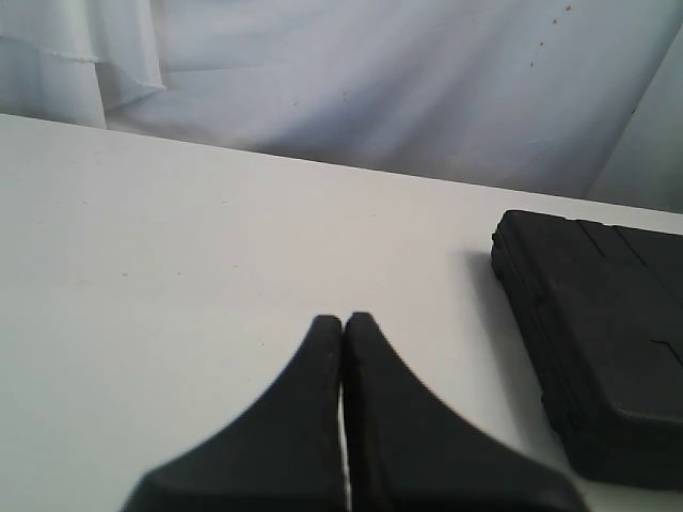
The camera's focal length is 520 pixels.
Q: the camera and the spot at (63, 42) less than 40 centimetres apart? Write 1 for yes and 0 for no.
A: 0
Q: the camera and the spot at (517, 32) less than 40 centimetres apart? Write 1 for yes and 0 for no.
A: 0
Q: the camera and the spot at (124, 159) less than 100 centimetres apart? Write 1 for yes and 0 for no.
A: 1
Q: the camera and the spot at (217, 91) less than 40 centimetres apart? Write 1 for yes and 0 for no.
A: 0
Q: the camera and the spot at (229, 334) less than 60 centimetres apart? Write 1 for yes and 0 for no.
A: 1
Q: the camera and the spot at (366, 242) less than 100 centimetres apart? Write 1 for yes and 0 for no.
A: 1
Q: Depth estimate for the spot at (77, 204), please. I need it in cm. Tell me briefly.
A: Seen from the camera, the spot at (77, 204) lies at a depth of 52.3 centimetres.
